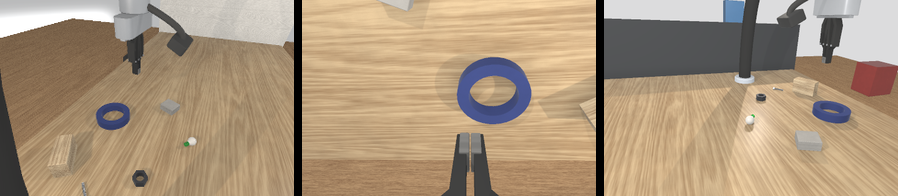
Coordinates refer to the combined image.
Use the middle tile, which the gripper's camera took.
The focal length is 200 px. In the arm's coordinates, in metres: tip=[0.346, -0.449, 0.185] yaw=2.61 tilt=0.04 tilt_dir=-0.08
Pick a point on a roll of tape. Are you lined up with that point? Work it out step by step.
Roll of tape: pixel (500, 110)
Going straight down, the gripper lands at: (474, 44)
Offset right in the image ~ 0.044 m
Offset up in the image ~ -0.112 m
Image right, in the arm's axes = (cos(yaw), sin(yaw)) = (cos(2.61), sin(2.61)) = (-0.862, 0.507)
Image up, in the arm's axes = (-sin(yaw), cos(yaw)) = (-0.507, -0.862)
Move = offset right * image right + offset up * image up = 0.044 * (-0.862, 0.507) + (-0.112) * (-0.507, -0.862) = (0.019, 0.119) m
New position = tip + move = (0.346, -0.449) + (0.019, 0.119) = (0.365, -0.330) m
Distance to move = sqrt(0.019**2 + 0.119**2) = 0.121 m
Lined up (within 0.02 m)? 0.121 >= 0.02, so no
